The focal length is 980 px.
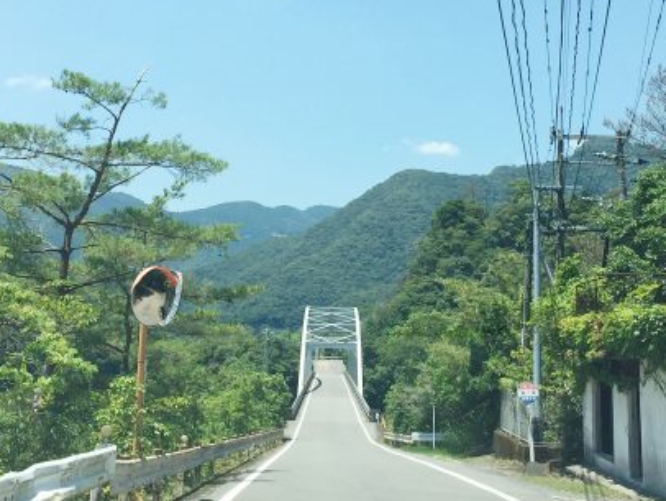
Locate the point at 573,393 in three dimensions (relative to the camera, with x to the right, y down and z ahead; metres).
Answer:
(7.57, 4.46, 31.53)

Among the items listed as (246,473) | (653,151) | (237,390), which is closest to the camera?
(246,473)

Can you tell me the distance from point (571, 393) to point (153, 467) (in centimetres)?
2145

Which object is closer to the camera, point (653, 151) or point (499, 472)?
point (499, 472)

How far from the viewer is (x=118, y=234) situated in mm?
27551

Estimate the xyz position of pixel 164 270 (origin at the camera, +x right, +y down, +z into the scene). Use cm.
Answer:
(-206, 23, 1203)

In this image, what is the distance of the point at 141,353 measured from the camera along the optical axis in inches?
466

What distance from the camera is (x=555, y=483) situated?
76.0 feet

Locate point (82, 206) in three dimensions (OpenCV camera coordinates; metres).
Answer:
(-6.67, -1.19, 26.05)

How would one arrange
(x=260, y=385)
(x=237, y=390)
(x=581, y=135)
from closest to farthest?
(x=581, y=135)
(x=237, y=390)
(x=260, y=385)

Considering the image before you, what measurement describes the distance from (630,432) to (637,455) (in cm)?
63

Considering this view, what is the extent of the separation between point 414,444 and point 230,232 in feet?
123

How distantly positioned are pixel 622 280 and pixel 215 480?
33.1 ft

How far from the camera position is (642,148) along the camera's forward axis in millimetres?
40511

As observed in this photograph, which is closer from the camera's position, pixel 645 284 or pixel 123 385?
pixel 123 385

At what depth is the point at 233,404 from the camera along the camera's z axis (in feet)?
154

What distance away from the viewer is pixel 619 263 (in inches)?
914

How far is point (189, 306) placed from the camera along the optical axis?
2923 cm

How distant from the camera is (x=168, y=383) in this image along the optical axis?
27425mm

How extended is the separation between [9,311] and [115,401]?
8.30 ft

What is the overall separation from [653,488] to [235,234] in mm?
13478

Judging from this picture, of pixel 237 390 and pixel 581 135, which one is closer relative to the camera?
pixel 581 135

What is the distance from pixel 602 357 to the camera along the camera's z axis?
75.4ft
